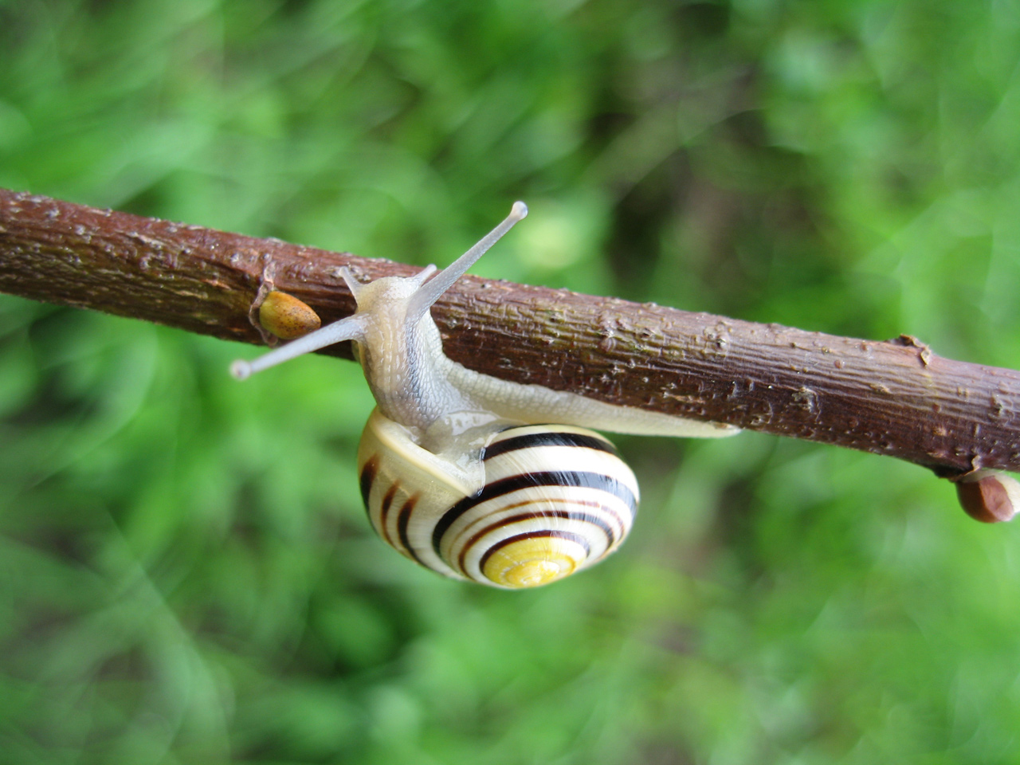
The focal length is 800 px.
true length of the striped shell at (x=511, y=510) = 0.8in
